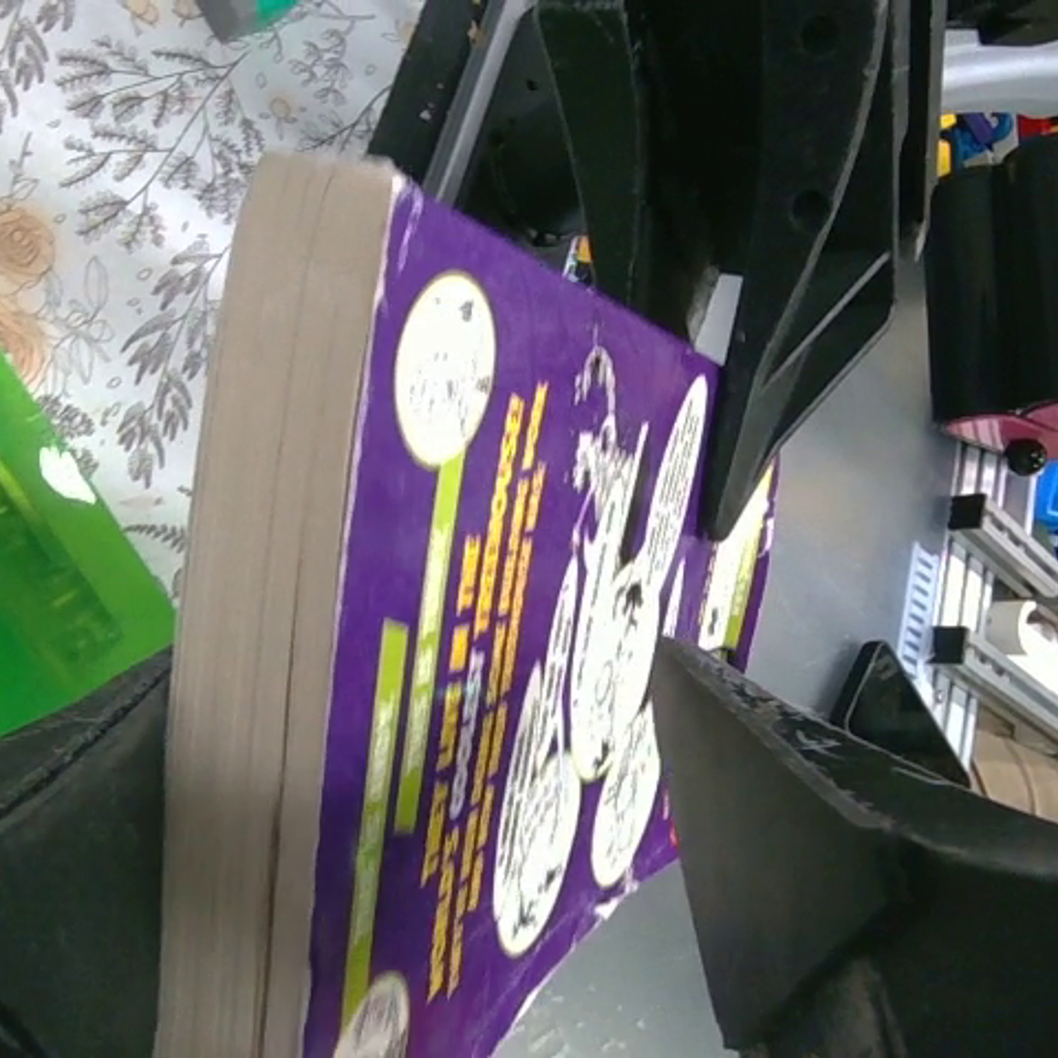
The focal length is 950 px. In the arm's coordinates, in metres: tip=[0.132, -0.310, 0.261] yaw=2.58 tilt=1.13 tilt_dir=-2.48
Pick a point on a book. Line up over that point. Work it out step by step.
Book: pixel (448, 571)
Where the gripper would land: (435, 658)
Offset right in the image ≈ -0.011 m
Offset up in the image ≈ 0.011 m
Image right, in the arm's axes = (cos(yaw), sin(yaw)) = (cos(2.58), sin(2.58)) = (-0.846, 0.533)
Image up, in the arm's axes = (-sin(yaw), cos(yaw)) = (-0.533, -0.846)
Move = offset right × image right + offset up × image up = -0.011 × (-0.846, 0.533) + 0.011 × (-0.533, -0.846) = (0.003, -0.015) m
Goal = tip + move = (0.132, -0.310) + (0.003, -0.015) = (0.135, -0.325) m
Distance to move = √(0.003² + (-0.015)²) = 0.015 m
Already lined up (within 0.02 m)? 0.015 < 0.02, so yes
